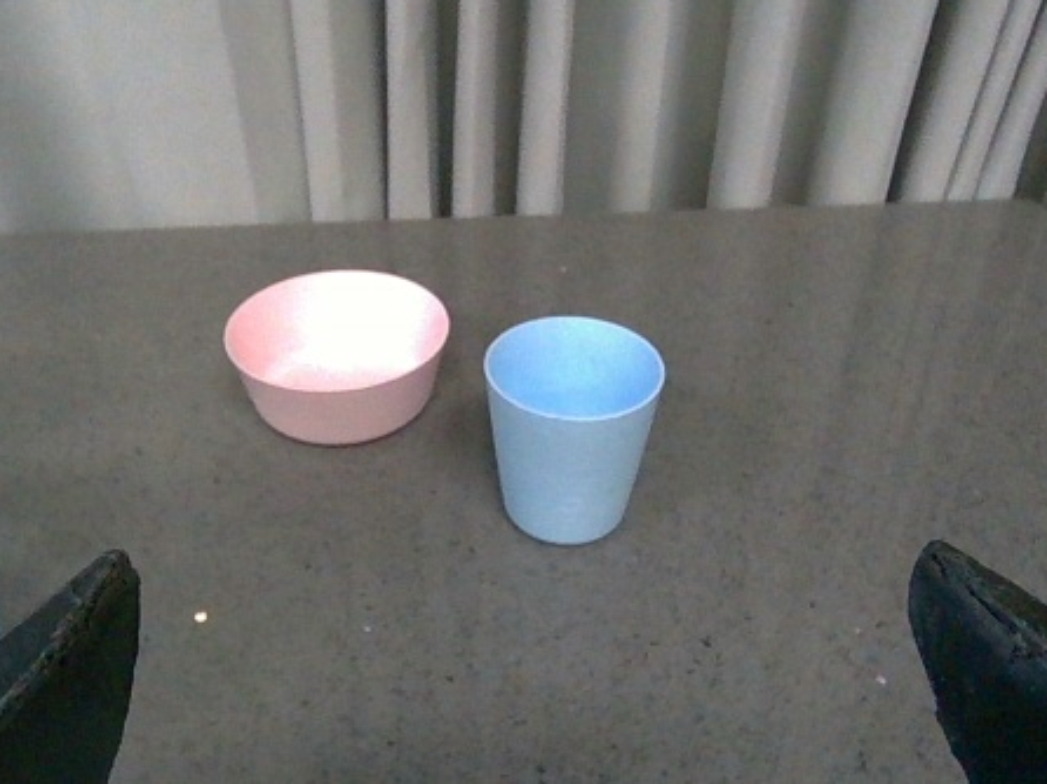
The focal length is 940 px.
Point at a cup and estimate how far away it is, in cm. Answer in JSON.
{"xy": [576, 381], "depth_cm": 44.7}
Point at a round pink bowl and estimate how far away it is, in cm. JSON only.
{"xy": [336, 350], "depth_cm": 56.0}
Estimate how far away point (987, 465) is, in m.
0.473
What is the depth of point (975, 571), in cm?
9.2
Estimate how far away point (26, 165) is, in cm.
71.4
